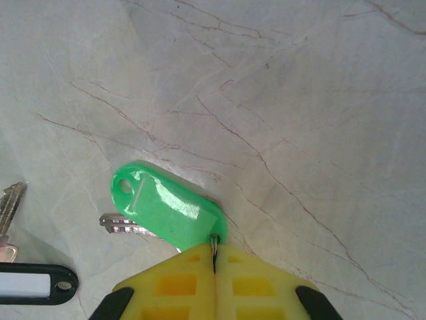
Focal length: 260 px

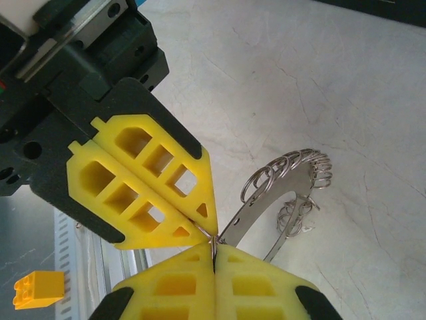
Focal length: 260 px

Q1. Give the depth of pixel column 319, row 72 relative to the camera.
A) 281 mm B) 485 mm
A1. A

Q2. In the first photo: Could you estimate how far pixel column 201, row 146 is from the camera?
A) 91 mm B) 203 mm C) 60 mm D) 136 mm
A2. A

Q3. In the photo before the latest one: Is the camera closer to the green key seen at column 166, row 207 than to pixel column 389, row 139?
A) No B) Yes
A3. A

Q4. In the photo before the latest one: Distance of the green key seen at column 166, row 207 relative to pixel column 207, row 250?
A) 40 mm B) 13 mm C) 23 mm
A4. C

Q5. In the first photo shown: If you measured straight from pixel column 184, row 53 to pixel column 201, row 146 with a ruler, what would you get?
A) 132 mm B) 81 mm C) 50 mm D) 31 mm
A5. D

